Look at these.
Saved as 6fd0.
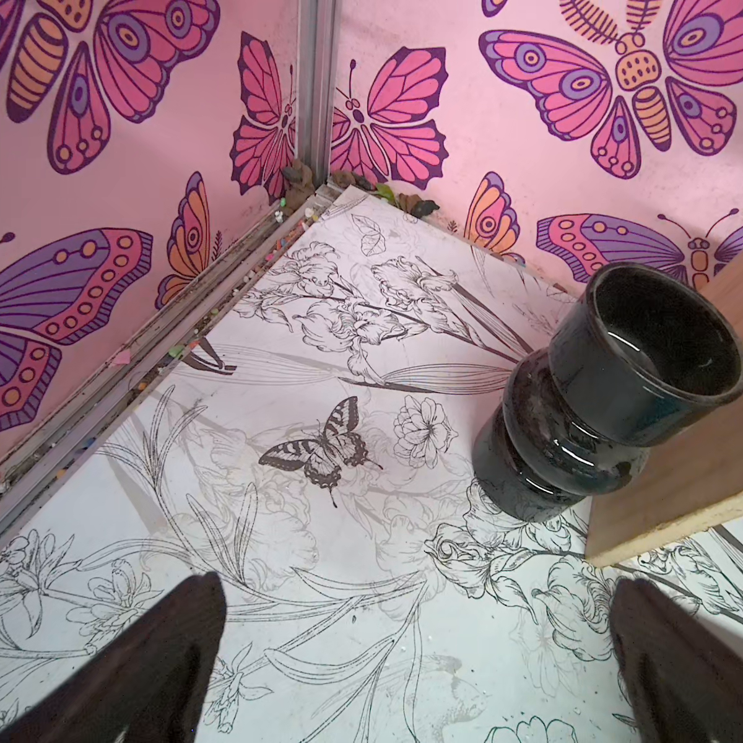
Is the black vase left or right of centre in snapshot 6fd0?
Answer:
right
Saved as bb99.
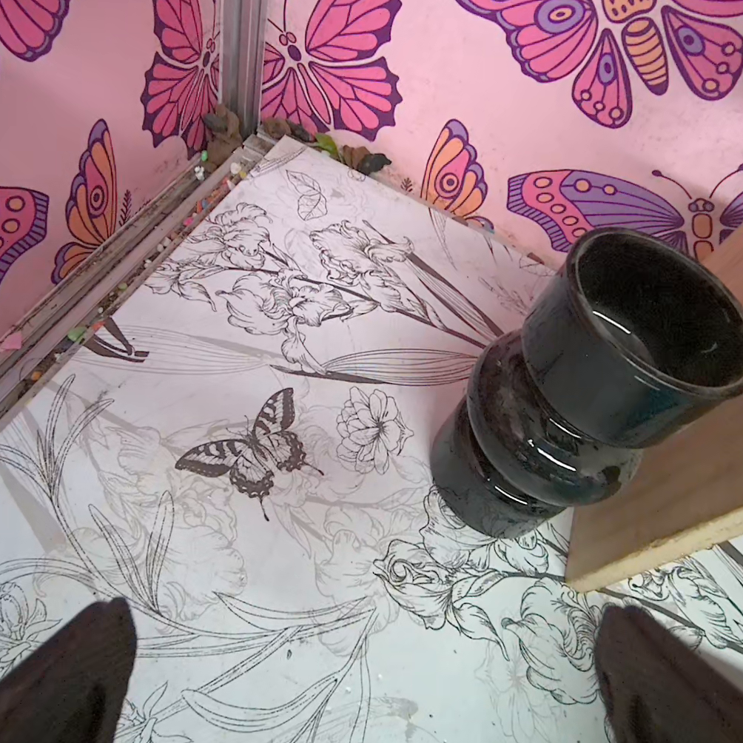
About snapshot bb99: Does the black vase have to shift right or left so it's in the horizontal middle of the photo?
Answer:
left
